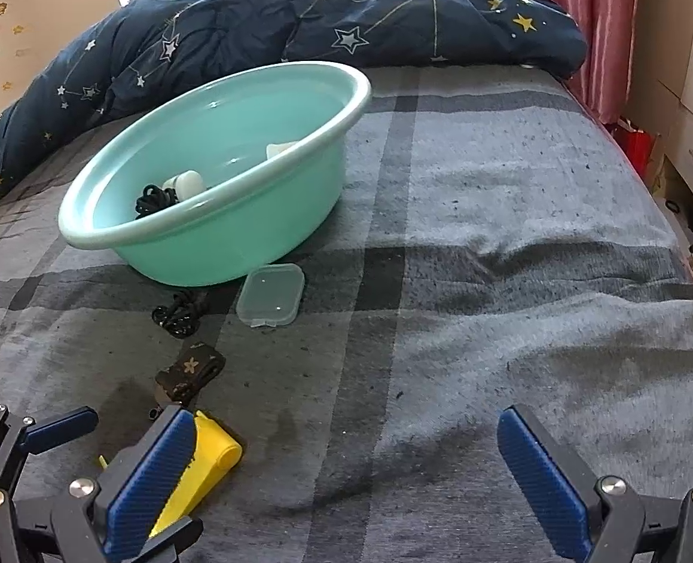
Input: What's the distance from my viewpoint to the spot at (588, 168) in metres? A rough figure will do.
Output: 0.27
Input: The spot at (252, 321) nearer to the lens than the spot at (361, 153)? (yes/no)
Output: yes
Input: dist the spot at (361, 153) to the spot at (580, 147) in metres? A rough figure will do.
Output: 0.22
